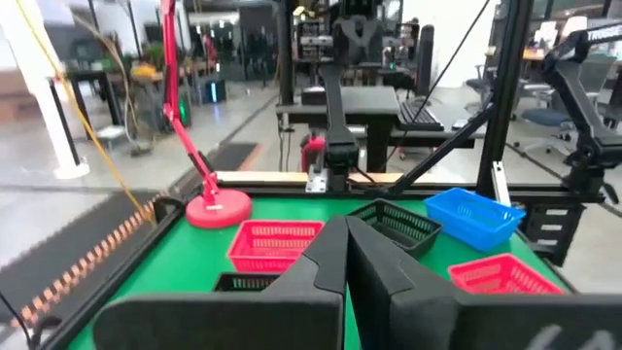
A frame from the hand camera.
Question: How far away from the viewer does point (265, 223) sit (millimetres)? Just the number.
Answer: 591

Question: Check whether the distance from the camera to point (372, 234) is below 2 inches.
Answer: No

